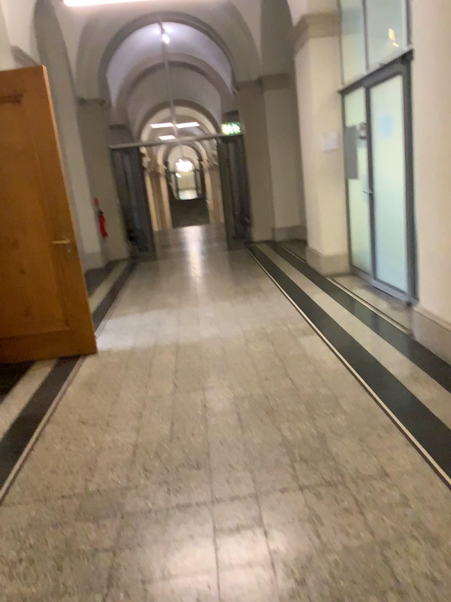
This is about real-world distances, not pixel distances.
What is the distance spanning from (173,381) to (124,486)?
1270 millimetres

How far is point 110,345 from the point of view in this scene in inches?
181

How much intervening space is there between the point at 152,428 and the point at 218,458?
1.85 feet

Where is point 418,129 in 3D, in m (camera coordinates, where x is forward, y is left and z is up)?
(3.30, -1.26, 1.12)

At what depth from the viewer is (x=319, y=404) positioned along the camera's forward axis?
9.86 feet

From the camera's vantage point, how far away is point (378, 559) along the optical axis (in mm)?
1797

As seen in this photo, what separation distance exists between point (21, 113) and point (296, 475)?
3.41 m

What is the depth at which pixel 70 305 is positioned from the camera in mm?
4297

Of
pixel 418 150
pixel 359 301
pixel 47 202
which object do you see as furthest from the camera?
pixel 359 301

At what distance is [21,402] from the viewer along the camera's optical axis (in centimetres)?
355

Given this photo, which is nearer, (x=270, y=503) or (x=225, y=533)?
(x=225, y=533)

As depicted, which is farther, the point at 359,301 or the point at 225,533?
the point at 359,301

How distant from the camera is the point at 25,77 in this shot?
155 inches

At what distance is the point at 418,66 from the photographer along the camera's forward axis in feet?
10.6

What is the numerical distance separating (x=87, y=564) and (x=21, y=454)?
1090 mm

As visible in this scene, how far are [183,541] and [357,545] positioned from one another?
2.22 ft

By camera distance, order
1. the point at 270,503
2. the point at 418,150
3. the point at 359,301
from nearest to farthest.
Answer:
the point at 270,503 < the point at 418,150 < the point at 359,301

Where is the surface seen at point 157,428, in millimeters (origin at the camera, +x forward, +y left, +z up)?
(2939, 406, -757)

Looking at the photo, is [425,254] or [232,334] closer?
[425,254]

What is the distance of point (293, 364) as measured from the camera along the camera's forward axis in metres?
3.67

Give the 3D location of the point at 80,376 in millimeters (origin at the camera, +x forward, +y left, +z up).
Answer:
(3924, 1151, -605)

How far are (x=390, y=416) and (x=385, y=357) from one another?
88 centimetres

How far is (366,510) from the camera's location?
6.74ft
